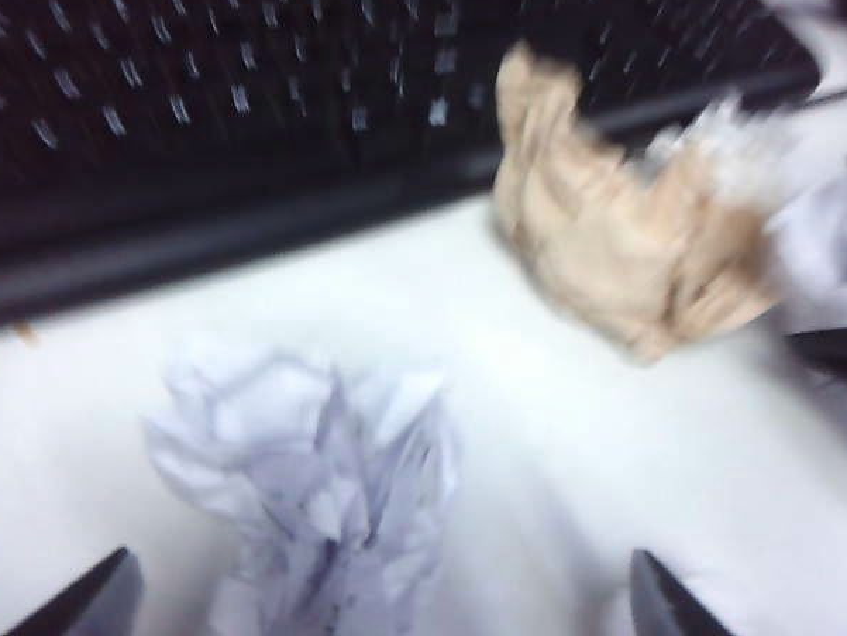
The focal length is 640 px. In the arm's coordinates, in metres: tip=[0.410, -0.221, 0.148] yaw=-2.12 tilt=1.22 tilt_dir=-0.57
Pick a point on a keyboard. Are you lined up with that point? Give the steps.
Keyboard: pixel (264, 100)
Spot straight below the gripper: below the image
Gap right in the image ≈ -0.053 m
Gap up in the image ≈ 0.159 m
Image right, in the arm's axes = (cos(yaw), sin(yaw)) = (cos(-2.12), sin(-2.12)) = (-0.522, -0.853)
Image up, in the arm's axes = (-sin(yaw), cos(yaw)) = (0.853, -0.522)
Move = gap right × image right + gap up × image up = -0.053 × (-0.522, -0.853) + 0.159 × (0.853, -0.522) = (0.163, -0.038) m
Target = tip + move = (0.410, -0.221) + (0.163, -0.038) = (0.573, -0.259) m
Length of the move = √(0.163² + (-0.038)²) = 0.167 m
Lined up (within 0.02 m)? 0.167 ≥ 0.02, so no
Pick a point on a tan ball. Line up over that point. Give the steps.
Tan ball: pixel (615, 241)
Spot straight below the gripper: below the image
Gap right in the image ≈ 0.060 m
Gap up in the image ≈ 0.101 m
Image right, in the arm's axes = (cos(yaw), sin(yaw)) = (cos(-2.12), sin(-2.12)) = (-0.522, -0.853)
Image up, in the arm's axes = (-sin(yaw), cos(yaw)) = (0.853, -0.522)
Move = gap right × image right + gap up × image up = 0.060 × (-0.522, -0.853) + 0.101 × (0.853, -0.522) = (0.055, -0.104) m
Target = tip + move = (0.410, -0.221) + (0.055, -0.104) = (0.465, -0.325) m
Length of the move = √(0.055² + (-0.104)²) = 0.118 m
Lined up before the move (within 0.02 m)? 0.118 ≥ 0.02, so no
